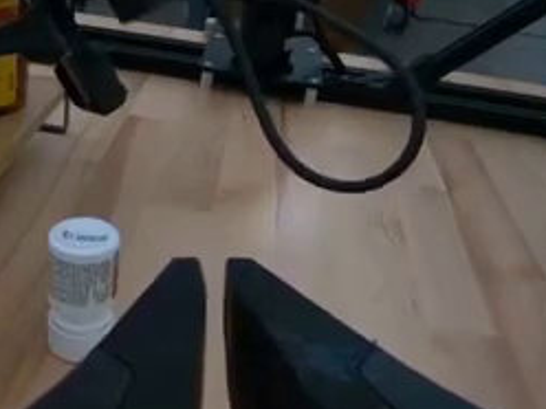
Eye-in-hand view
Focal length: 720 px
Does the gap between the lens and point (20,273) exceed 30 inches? no
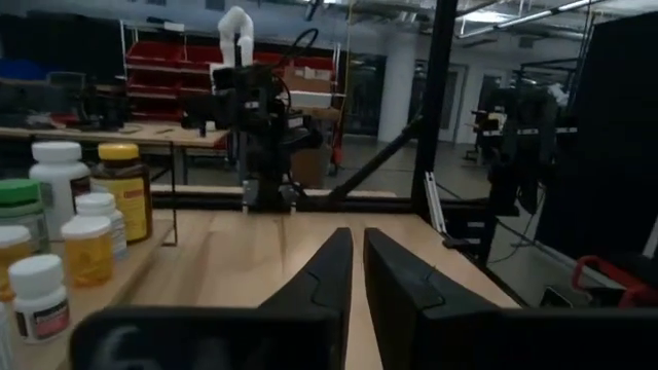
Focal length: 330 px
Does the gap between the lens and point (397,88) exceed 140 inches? yes
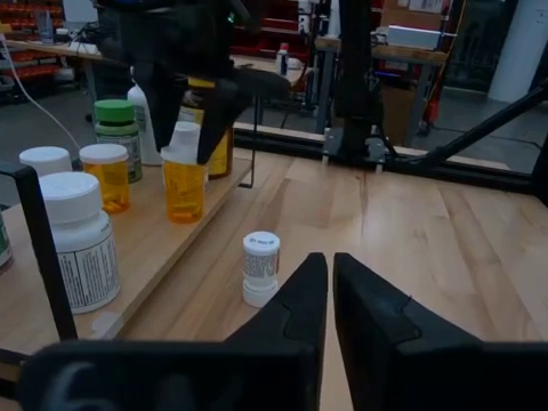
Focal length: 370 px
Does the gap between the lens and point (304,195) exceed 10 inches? yes
